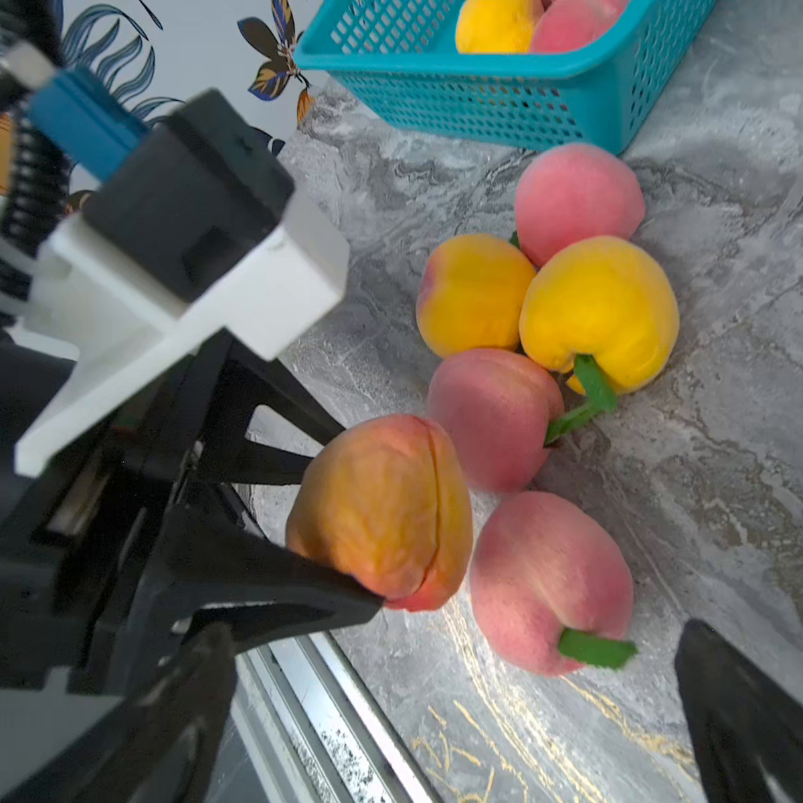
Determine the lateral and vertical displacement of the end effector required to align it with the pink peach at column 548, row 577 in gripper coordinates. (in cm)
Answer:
It's 3.3 cm to the right and 5.0 cm down.
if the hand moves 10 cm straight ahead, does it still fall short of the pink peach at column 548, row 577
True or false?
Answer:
false
